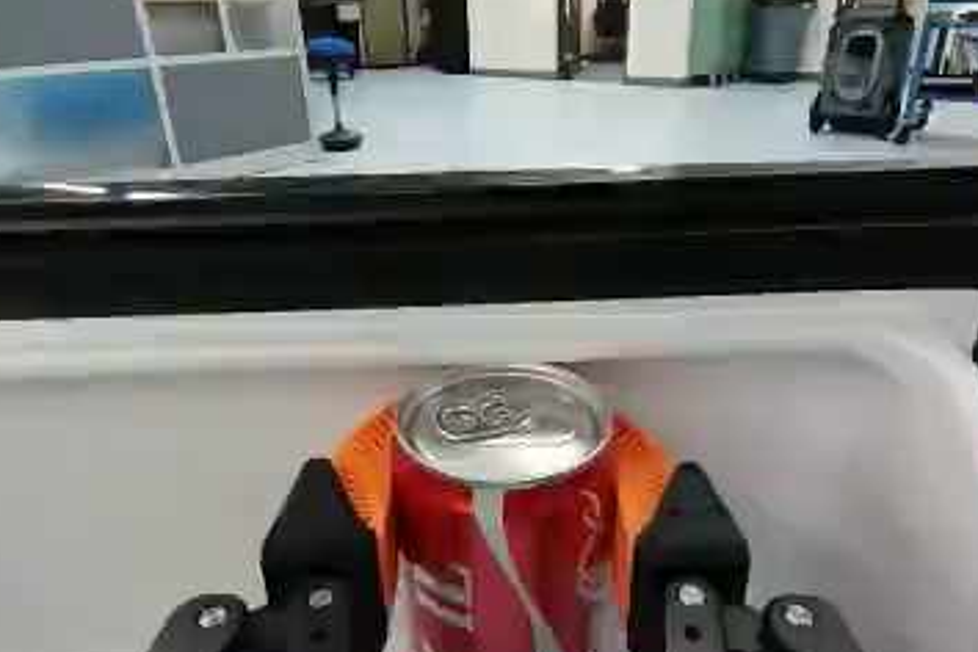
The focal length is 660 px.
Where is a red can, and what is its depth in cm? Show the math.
Pixel: (512, 587)
Edge pixels: (404, 567), (606, 567)
Size in the image = 606 - 404 = 202 px
Real size: about 4.6 cm
Distance = focal length * real size / size in the image = 660 * 4.6 / 202 = 15.0 cm
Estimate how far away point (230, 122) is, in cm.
364.5
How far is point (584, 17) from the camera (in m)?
7.327
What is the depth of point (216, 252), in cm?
17.2
